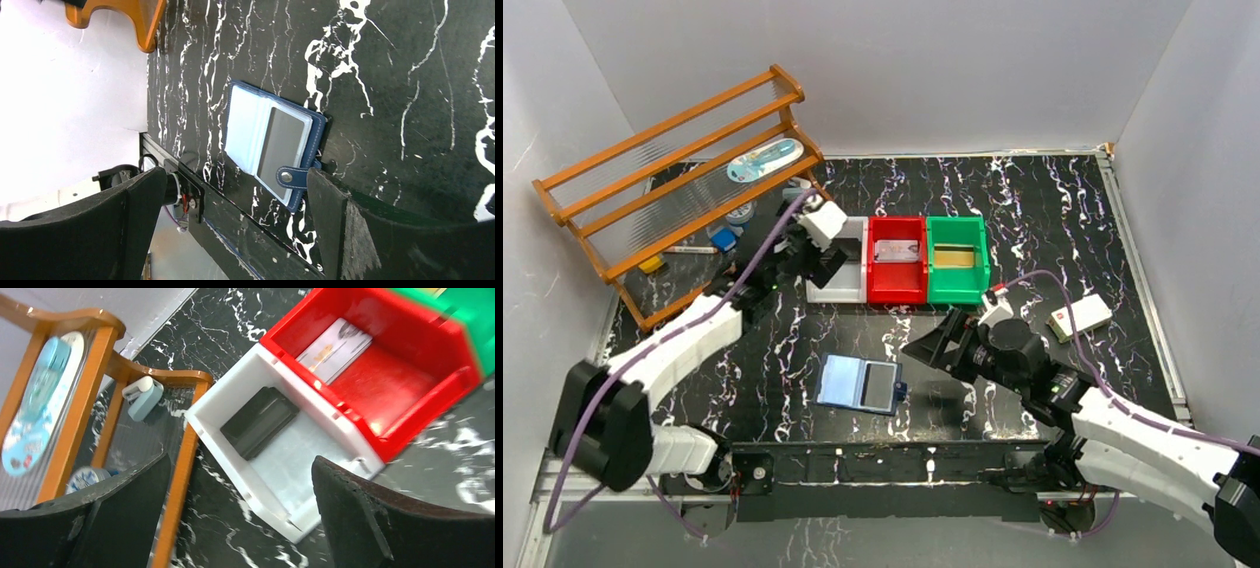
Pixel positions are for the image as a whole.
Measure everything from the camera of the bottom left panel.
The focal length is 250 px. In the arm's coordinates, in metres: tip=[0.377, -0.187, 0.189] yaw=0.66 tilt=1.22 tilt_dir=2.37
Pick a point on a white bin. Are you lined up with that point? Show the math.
White bin: at (291, 457)
Where the gripper would land if lowered straight down: (291, 487)
Gap right in the picture ≈ 0.003 m
Gap up in the picture ≈ 0.036 m
Picture right, in the arm's axes = (cos(yaw), sin(yaw)) = (cos(0.66), sin(0.66)) = (0.790, 0.613)
Picture up, in the arm's axes = (-sin(yaw), cos(yaw)) = (-0.613, 0.790)
Move = gap right × picture right + gap up × picture up = 0.003 × (0.790, 0.613) + 0.036 × (-0.613, 0.790) = (-0.020, 0.030) m
Goal = tip + move = (0.377, -0.187) + (-0.020, 0.030) = (0.357, -0.157) m
Distance to move = √((-0.020)² + 0.030²) = 0.036 m
Lined up (within 0.02 m)? 0.036 ≥ 0.02, so no
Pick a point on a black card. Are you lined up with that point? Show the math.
Black card: at (259, 430)
Where the gripper would land if lowered straight down: (291, 487)
Gap right in the picture ≈ -0.035 m
Gap up in the picture ≈ 0.074 m
Picture right, in the arm's axes = (cos(yaw), sin(yaw)) = (cos(0.66), sin(0.66)) = (0.790, 0.613)
Picture up, in the arm's axes = (-sin(yaw), cos(yaw)) = (-0.613, 0.790)
Move = gap right × picture right + gap up × picture up = -0.035 × (0.790, 0.613) + 0.074 × (-0.613, 0.790) = (-0.073, 0.037) m
Goal = tip + move = (0.377, -0.187) + (-0.073, 0.037) = (0.304, -0.150) m
Distance to move = √((-0.073)² + 0.037²) = 0.082 m
Lined up (within 0.02 m)? 0.082 ≥ 0.02, so no
